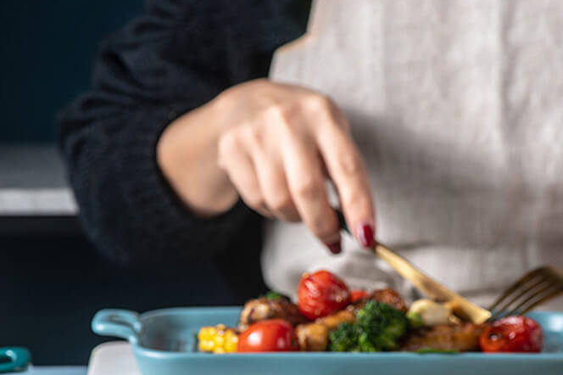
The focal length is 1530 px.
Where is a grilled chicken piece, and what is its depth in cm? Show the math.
Location: (443, 338)
Edges: (403, 341), (480, 334)
Span in pixels = √((480 − 403)² + (341 − 334)²) = 77 px
Physical span ≈ 5.2 cm
Distance = focal length × physical span / span in pixels = 1530 × 5.2 / 77 = 103.3 cm
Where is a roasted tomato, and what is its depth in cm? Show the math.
Location: (512, 336)
Edges: (481, 338), (542, 333)
Span in pixels = √((542 − 481)² + (338 − 333)²) = 61 px
Physical span ≈ 4.1 cm
Distance = focal length × physical span / span in pixels = 1530 × 4.1 / 61 = 102.8 cm
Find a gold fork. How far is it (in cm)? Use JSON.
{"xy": [544, 289], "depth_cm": 109.6}
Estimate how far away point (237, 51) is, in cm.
135.7
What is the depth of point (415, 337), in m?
1.020
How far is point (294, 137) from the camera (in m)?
1.163
